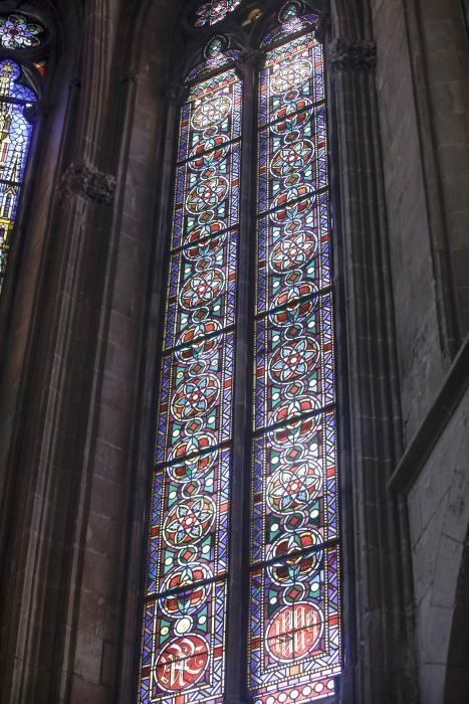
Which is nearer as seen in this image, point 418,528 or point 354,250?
point 418,528

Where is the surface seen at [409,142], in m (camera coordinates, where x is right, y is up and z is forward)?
(1.38, 1.66, 11.67)

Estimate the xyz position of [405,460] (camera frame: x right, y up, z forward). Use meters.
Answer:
(1.16, -0.73, 10.02)

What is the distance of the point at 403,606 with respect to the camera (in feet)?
32.1

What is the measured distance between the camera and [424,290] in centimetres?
1062

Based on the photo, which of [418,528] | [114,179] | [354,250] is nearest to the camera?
[418,528]

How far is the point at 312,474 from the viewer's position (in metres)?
11.5

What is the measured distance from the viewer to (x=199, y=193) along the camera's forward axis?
1452 cm

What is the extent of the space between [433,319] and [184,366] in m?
3.36

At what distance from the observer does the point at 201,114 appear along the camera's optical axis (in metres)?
15.4

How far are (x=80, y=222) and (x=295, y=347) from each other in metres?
2.81

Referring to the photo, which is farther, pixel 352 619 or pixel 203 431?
pixel 203 431

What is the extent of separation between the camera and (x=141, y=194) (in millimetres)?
14578

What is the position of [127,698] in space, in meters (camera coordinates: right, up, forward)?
(-0.82, -2.62, 11.20)

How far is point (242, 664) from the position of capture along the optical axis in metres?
11.0

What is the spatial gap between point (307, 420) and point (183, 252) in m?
2.86

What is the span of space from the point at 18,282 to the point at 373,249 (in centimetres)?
425

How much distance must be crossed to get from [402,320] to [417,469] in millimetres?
1475

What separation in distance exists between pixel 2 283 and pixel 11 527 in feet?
11.3

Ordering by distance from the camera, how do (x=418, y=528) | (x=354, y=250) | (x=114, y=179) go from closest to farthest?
1. (x=418, y=528)
2. (x=354, y=250)
3. (x=114, y=179)

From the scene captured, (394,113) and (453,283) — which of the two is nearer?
(453,283)

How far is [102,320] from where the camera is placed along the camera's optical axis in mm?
13273

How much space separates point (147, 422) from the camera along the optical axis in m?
12.8
